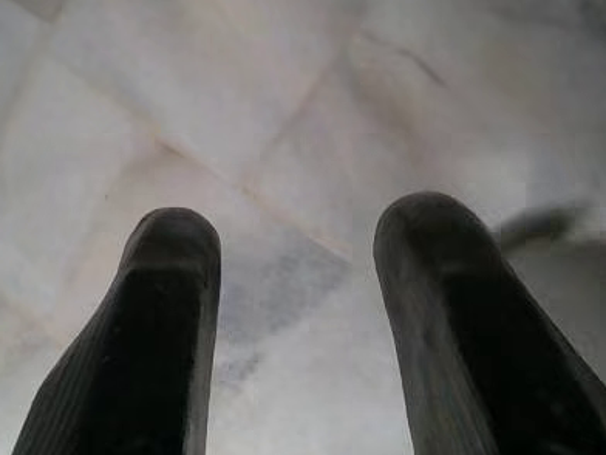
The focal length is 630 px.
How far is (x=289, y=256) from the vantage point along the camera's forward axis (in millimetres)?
665

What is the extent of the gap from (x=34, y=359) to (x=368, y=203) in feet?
1.37

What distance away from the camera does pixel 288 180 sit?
65.8 centimetres

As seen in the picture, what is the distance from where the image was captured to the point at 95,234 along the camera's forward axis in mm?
690

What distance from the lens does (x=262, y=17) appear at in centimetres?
64.5

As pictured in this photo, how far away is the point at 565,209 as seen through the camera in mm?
627

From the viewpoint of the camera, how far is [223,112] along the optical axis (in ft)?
2.16

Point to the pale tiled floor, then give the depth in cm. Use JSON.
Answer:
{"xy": [300, 68], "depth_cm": 64.5}

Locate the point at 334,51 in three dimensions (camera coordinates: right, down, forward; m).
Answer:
(0.031, -0.176, 0.638)

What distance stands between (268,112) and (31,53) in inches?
10.95

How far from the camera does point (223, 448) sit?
2.258ft

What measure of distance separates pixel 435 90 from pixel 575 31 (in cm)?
13.8

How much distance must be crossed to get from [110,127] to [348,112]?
0.843 ft

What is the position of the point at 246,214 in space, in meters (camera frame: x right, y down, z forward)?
(-0.060, -0.013, 0.667)

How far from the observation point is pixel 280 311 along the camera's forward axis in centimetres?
67.1
